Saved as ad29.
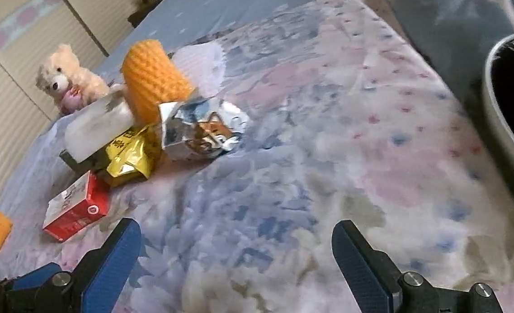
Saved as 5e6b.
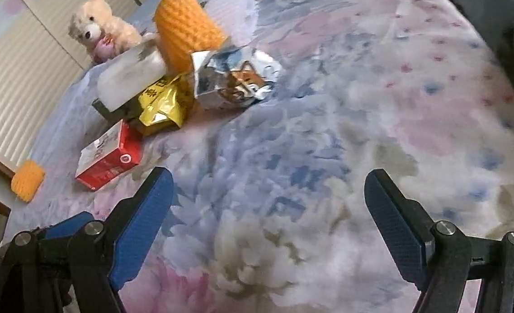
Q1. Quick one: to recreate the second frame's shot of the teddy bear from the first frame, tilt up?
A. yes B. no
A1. B.

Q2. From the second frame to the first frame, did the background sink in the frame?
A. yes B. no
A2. A.

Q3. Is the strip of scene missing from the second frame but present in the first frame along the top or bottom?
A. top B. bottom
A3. A.

